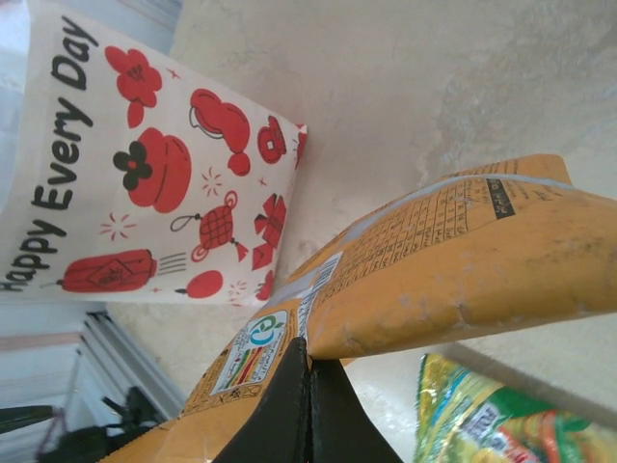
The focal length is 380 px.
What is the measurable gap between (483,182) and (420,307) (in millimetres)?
49

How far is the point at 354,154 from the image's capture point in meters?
0.37

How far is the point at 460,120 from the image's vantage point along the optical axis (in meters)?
0.31

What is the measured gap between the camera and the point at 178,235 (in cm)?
28.4

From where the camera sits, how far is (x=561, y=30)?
269 millimetres

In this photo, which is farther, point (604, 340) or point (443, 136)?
point (443, 136)

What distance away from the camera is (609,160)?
9.62 inches

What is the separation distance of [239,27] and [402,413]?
0.49 m

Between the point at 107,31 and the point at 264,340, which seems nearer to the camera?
the point at 264,340

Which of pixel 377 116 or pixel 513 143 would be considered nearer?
pixel 513 143

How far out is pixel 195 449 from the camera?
107 mm

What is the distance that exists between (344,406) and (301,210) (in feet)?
1.13

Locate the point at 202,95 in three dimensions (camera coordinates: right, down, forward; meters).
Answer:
(-0.080, -0.104, 0.294)

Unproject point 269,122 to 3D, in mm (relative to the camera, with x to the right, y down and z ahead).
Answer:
(-34, -100, 356)

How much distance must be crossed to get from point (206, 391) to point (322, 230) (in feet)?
0.87

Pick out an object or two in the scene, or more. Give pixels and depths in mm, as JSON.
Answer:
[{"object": "green packet", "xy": [492, 414], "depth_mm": 248}, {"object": "orange packet", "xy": [453, 259], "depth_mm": 82}]

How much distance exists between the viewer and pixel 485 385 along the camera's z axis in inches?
10.17

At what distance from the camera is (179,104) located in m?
0.27
